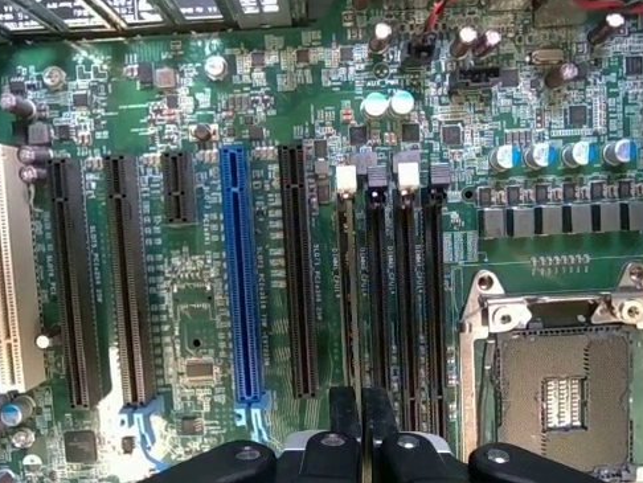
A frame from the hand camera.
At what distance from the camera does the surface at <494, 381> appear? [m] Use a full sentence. The surface at <494, 381> lies at roughly 0.193 meters from the camera.
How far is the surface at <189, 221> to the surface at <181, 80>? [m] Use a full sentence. In the real scene, the surface at <189, 221> and the surface at <181, 80> are separated by 0.051 meters, point to point.
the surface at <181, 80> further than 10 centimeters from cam Yes
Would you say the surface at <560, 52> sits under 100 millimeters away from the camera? No
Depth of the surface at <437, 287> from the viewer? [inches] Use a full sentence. The distance from the camera to the surface at <437, 287> is 7.5 inches.
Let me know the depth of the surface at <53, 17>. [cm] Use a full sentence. The distance between the lens and the surface at <53, 17> is 17.4 centimeters.
